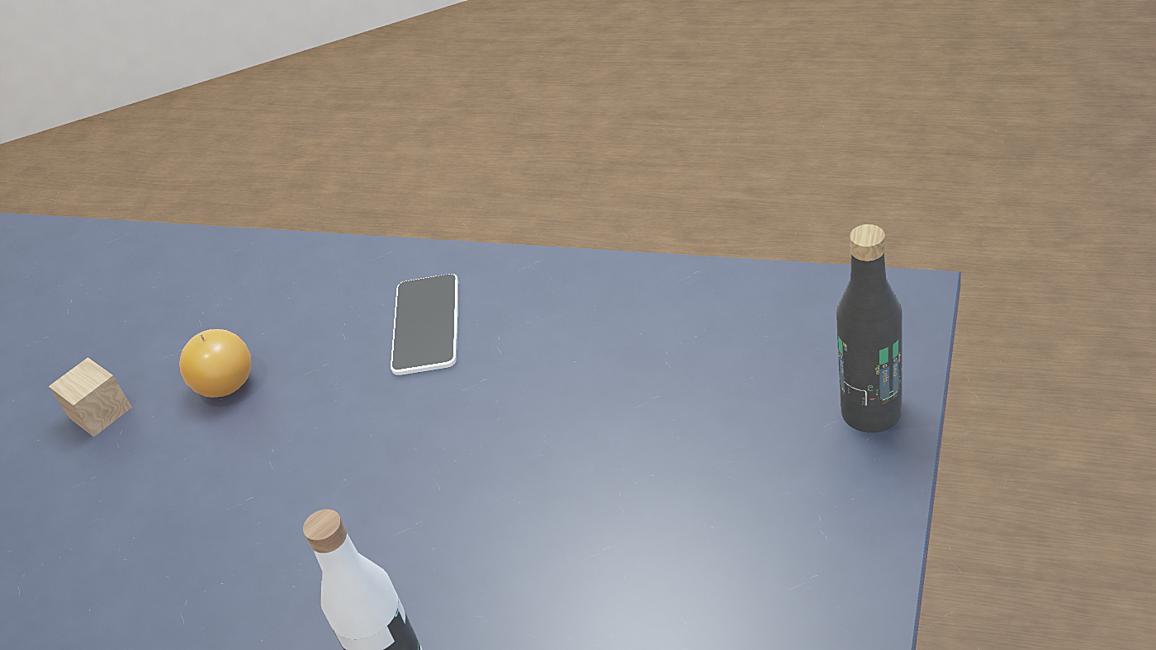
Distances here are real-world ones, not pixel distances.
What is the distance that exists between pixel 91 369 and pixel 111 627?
1.089ft

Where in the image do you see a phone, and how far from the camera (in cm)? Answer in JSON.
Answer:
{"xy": [425, 324], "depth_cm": 150.5}

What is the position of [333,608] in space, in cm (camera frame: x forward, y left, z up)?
(105.8, 19.9, -23.0)

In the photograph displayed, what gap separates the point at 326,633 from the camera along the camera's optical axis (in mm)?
1225

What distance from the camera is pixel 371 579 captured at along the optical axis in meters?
1.059

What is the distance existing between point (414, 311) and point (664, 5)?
1972 mm

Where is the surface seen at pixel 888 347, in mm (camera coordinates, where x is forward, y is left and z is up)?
(1210, -288, -21)

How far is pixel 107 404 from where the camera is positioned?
1.473m

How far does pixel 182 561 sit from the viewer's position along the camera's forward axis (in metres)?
1.320

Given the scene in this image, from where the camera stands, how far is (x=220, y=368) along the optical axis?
1.440 metres

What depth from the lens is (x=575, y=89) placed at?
121.14 inches

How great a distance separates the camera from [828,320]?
4.626 ft

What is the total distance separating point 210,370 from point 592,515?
472 millimetres

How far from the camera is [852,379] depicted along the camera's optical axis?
4.088ft

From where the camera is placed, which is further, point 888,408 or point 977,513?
point 977,513

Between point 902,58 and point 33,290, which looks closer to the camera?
point 33,290

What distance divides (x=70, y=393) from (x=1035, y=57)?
2.208m

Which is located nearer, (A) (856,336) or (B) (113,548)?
(A) (856,336)
